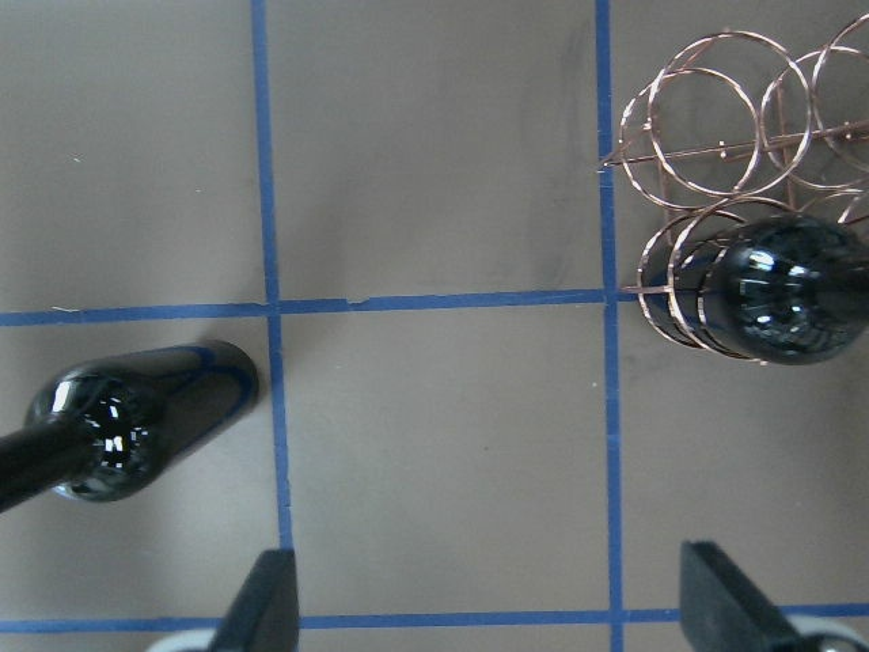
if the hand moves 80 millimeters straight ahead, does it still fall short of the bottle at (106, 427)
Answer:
Yes.
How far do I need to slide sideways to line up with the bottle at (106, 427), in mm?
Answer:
169 millimeters to the left.
